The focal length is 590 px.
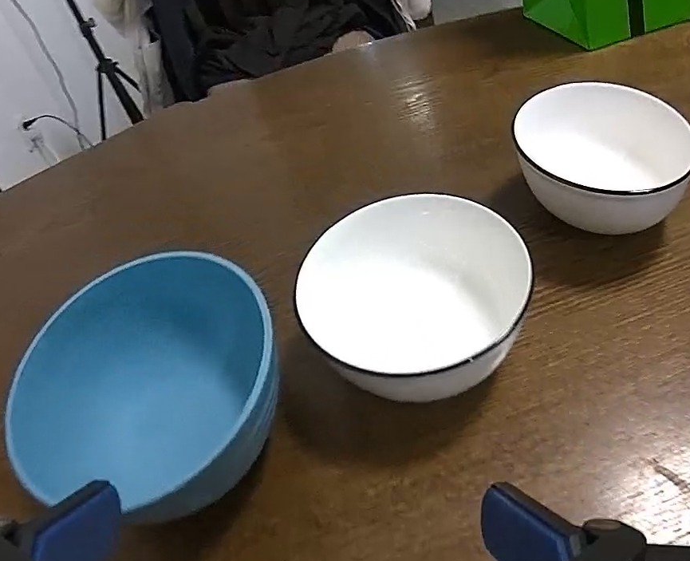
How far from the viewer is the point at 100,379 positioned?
319mm

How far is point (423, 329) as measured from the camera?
31.9 centimetres

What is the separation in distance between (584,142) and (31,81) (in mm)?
1644

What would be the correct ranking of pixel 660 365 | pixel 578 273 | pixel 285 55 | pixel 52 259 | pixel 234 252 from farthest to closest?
pixel 285 55 → pixel 52 259 → pixel 234 252 → pixel 578 273 → pixel 660 365

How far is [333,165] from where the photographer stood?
457mm

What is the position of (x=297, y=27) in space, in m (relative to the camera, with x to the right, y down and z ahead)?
(-0.091, -0.524, 1.146)

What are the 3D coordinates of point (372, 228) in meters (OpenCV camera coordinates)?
(0.015, -0.028, 0.322)

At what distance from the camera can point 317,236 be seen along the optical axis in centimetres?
40.6

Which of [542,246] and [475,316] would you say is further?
[542,246]

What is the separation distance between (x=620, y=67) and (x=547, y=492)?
0.398 meters

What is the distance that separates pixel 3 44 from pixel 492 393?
167.0cm

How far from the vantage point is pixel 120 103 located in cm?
162.3

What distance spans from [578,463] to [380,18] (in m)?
1.190

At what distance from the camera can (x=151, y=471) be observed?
0.298 metres

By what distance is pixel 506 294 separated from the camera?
0.292m

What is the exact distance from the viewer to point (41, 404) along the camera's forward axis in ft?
0.941

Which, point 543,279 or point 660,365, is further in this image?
point 543,279

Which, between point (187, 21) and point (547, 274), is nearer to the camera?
point (547, 274)

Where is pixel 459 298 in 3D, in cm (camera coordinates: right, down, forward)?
(6.3, 0.9, 32.2)

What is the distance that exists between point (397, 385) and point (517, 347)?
0.295 ft

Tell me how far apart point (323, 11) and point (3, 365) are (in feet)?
3.319

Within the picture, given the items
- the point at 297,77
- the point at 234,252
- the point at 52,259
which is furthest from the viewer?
the point at 297,77

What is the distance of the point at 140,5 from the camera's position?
1090 millimetres
